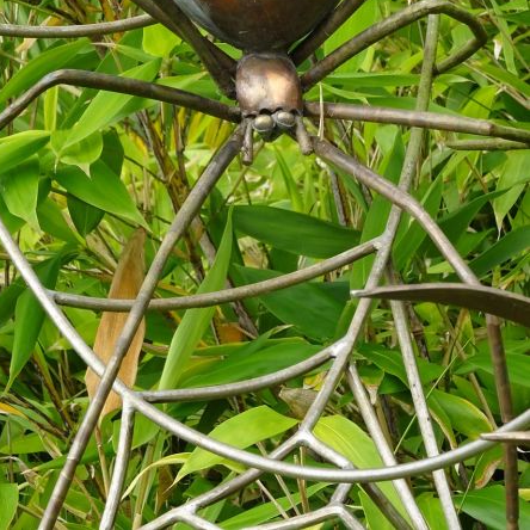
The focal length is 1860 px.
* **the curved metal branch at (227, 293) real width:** 0.01 metres
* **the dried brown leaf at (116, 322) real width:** 0.04 metres
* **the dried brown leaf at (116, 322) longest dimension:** 0.20 metres
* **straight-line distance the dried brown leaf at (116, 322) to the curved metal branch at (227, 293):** 0.45 metres
